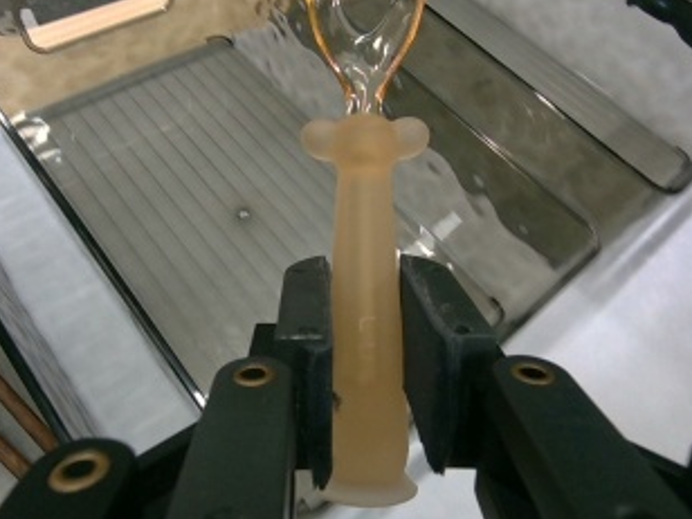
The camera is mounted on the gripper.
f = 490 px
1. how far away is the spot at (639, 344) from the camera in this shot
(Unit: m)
Depth: 0.260 metres.
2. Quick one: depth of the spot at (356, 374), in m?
0.081 metres.
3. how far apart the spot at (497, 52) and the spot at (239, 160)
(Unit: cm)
21.7 centimetres
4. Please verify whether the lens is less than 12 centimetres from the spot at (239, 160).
no
